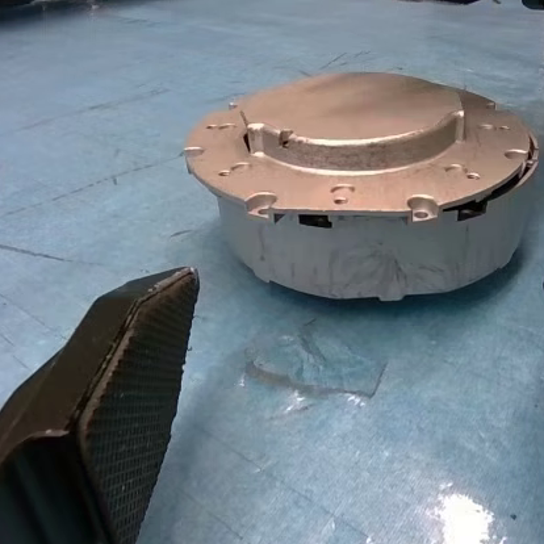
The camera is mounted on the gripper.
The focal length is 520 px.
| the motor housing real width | 8.1 cm. |
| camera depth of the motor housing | 11.9 cm. |
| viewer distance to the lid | 13.3 cm. |
